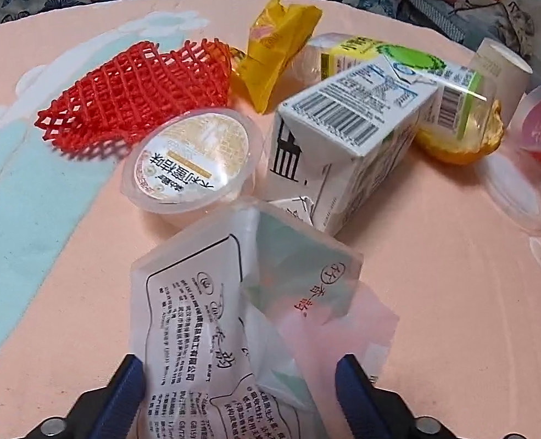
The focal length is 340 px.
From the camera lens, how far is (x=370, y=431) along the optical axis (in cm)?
7.4

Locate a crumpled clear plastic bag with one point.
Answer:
[239,360]

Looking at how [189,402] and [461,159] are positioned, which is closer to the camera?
[189,402]

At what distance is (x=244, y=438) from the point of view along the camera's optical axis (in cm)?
8.3

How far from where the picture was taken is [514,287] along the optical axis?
0.178m

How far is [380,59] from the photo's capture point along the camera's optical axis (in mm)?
180

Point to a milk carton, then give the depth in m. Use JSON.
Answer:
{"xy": [348, 141], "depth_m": 0.124}

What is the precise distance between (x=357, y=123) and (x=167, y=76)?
14.7cm

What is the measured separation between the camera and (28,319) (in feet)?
0.425

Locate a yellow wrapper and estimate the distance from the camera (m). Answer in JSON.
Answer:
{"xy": [277, 42], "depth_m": 0.204}

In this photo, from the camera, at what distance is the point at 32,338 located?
0.408 ft

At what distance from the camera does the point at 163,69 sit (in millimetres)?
219

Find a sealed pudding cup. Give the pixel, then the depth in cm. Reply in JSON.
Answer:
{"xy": [195, 160], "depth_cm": 15.5}

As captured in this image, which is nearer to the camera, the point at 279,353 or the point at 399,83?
the point at 279,353

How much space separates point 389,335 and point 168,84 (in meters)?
0.202

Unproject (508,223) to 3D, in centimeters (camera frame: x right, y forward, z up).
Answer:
(18.1, 21.1, 0.5)

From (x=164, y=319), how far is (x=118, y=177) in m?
0.114

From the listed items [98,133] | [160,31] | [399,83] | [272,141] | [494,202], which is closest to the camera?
[272,141]

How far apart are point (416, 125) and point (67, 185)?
0.209 m

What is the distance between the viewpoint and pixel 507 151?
27.1 cm

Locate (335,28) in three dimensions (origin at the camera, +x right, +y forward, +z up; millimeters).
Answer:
(83, 359, 234)
